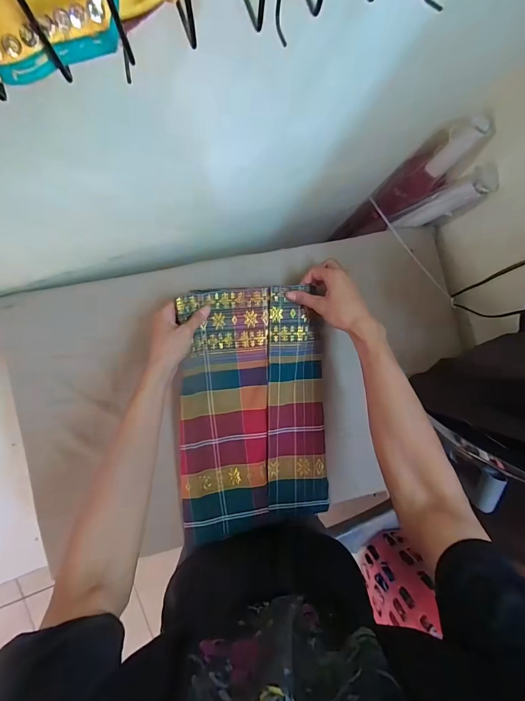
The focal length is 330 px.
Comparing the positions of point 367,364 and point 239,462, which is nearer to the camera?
point 367,364

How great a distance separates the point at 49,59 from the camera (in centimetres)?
12.0

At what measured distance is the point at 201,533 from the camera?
557 mm

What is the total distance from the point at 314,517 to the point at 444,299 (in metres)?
0.554

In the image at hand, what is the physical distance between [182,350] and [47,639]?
324 millimetres

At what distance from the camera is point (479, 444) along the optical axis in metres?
0.472

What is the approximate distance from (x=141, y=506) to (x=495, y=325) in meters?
0.672

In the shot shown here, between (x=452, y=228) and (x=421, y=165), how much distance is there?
0.157m

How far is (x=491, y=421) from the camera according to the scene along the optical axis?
1.526ft

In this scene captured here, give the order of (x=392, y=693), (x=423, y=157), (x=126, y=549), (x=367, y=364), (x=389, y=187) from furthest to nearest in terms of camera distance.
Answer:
(x=389, y=187)
(x=423, y=157)
(x=367, y=364)
(x=126, y=549)
(x=392, y=693)

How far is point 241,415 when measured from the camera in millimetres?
567

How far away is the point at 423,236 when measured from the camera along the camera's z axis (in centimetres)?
64.0

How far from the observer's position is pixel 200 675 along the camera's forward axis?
0.279 m

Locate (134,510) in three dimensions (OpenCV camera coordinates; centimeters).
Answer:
(-14.7, 18.3, 37.4)

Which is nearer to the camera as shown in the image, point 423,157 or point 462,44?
point 462,44

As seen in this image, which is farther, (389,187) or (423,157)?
(389,187)

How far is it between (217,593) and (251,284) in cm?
51.7

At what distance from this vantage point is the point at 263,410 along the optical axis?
0.566 meters

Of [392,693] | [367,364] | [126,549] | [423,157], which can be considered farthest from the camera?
[423,157]

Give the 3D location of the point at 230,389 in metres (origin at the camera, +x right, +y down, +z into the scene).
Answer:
(-0.055, 0.068, 0.563)

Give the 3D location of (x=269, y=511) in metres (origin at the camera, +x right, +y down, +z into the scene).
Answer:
(0.012, 0.283, 0.573)

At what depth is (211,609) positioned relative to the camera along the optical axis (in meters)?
0.450

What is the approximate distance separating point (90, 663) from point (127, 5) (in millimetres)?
402
